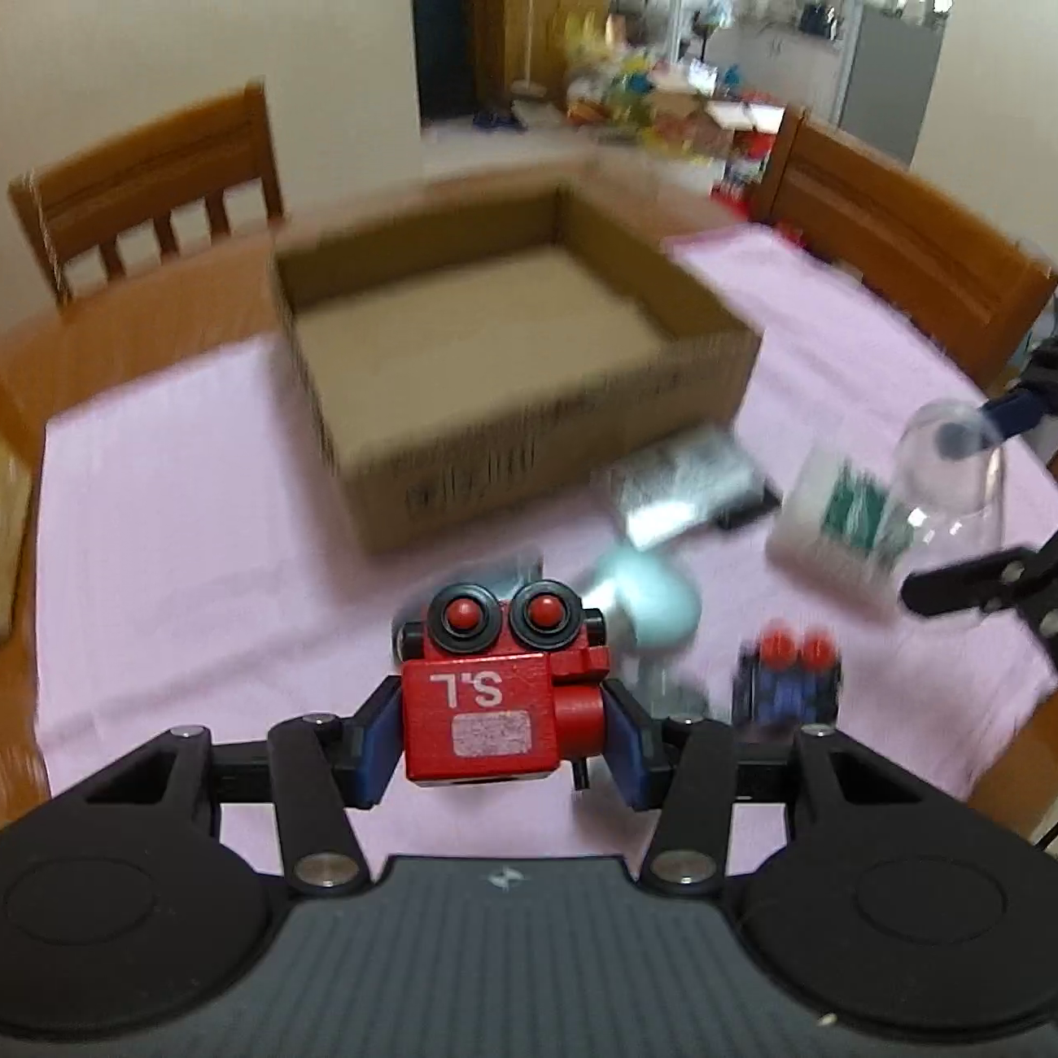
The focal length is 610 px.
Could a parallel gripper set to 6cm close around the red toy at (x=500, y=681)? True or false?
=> true
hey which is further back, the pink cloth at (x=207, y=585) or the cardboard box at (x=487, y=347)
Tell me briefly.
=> Looks like the cardboard box.
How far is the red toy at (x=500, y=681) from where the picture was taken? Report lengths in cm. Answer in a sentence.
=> The depth is 13.8cm.
